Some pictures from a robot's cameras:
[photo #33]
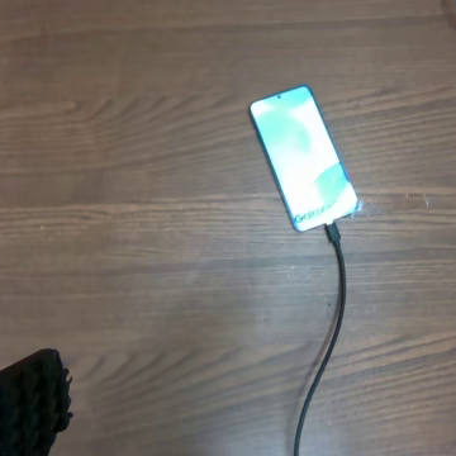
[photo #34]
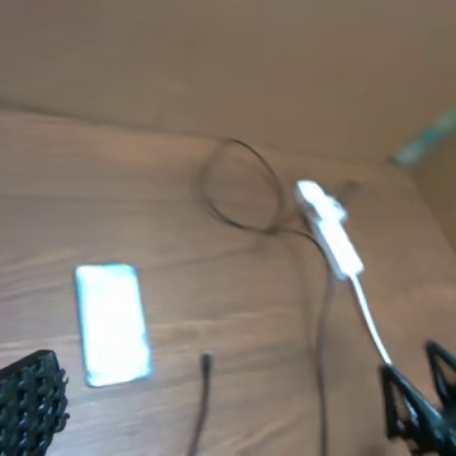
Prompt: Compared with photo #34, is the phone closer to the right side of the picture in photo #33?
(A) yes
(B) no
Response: A

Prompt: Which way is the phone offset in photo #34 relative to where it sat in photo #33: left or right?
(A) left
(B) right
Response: A

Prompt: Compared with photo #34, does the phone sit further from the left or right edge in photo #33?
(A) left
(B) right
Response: A

